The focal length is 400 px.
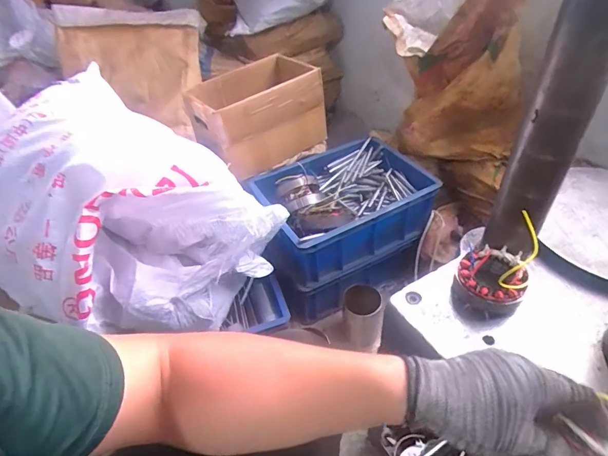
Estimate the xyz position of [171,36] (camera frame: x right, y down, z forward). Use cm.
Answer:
(-48.3, -69.9, 147.8)

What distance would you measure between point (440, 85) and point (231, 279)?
2.577 ft

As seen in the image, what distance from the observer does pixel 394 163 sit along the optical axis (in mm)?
1128

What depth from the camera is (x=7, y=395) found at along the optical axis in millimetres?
232

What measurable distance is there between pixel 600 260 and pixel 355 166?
0.69 metres

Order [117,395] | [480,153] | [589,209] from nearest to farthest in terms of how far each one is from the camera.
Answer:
[117,395] < [589,209] < [480,153]

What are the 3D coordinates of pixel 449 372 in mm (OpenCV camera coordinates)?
(123, 122, 343)

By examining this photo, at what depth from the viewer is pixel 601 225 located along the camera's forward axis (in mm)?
602

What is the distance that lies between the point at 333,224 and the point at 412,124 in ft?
1.47

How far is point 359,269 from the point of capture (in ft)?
3.34

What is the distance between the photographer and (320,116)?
1114 millimetres

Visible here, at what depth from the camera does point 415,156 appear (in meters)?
1.23

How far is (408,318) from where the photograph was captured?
0.52m

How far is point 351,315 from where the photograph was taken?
930 millimetres

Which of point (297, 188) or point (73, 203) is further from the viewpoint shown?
point (297, 188)

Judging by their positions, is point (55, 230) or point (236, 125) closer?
point (55, 230)

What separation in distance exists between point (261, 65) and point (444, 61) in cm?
48.6

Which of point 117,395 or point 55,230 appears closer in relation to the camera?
point 117,395

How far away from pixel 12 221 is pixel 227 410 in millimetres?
607

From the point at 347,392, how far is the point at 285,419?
0.206 ft

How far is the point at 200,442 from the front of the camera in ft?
1.20

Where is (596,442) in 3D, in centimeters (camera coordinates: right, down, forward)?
(24.3, 17.8, 33.6)

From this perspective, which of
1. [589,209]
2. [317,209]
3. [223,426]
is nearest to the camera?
[223,426]
